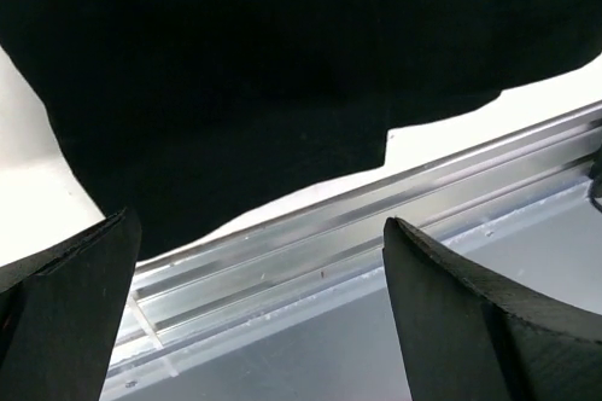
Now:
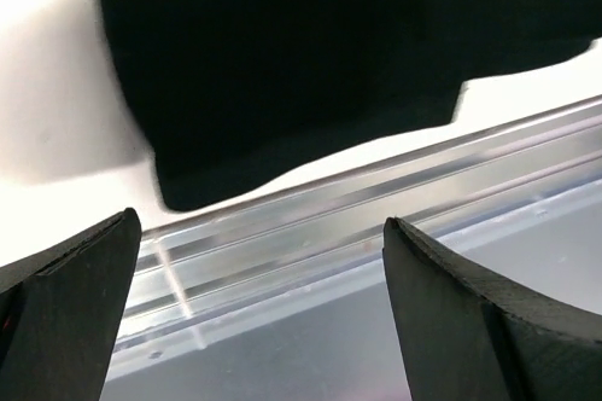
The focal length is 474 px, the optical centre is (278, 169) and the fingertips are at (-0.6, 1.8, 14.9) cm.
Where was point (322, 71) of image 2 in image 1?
[251, 134]
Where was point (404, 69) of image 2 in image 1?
[328, 126]
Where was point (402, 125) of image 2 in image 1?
[335, 171]
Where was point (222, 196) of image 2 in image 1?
[176, 243]
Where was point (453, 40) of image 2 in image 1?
[369, 99]
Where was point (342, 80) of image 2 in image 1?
[270, 140]
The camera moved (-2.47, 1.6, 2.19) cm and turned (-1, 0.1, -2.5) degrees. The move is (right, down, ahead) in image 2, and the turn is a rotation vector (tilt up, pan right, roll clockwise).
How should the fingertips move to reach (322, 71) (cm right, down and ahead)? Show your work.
Match in image 1: (251, 134)
Lens distortion: small
Without the rotation = (251, 134) rotated by (1, -0.1, 2.5) degrees = (252, 125)
Shift in x = 252 - 322 = -70 px
Pixels from centre = 252 - 278 = -26 px
Depth = (focal length * move right - pixels from centre * move ahead) / shift = (474 * (-2.47) - (-26) * 2.19) / (-70) = (-1170.78 - (-56.94)) / (-70) = -1113.84 / (-70) = 15.9 cm
Right of the camera = (x - centre x) * depth / focal length = (322 - 278) * 15.9 / 474 = 1.5 cm
Down from the camera = (y - centre y) * depth / focal length = (71 - 169) * 15.9 / 474 = -3.3 cm
From the fingertips = (right, down, depth) - fingertips = (1.5, -3.3, 15.9) - (-0.6, 1.8, 14.9) = (2.1, -5.1, 1.0) cm
If I closed now, would that point be between the fingertips? no
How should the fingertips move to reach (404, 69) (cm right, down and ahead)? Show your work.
Match in image 1: (328, 126)
Lens distortion: small
Without the rotation = (328, 126) rotated by (1, -0.1, 2.5) degrees = (329, 120)
Shift in x = 329 - 404 = -75 px
Pixels from centre = 329 - 278 = 51 px
Depth = (focal length * move right - pixels from centre * move ahead) / shift = (474 * (-2.47) - 51 * 2.19) / (-75) = (-1170.78 - 111.69) / (-75) = -1282.47 / (-75) = 17.1 cm
Right of the camera = (x - centre x) * depth / focal length = (404 - 278) * 17.1 / 474 = 4.5 cm
Down from the camera = (y - centre y) * depth / focal length = (69 - 169) * 17.1 / 474 = -3.6 cm
From the fingertips = (right, down, depth) - fingertips = (4.5, -3.6, 17.1) - (-0.6, 1.8, 14.9) = (5.1, -5.4, 2.2) cm
If I closed now, would that point be between the fingertips? no
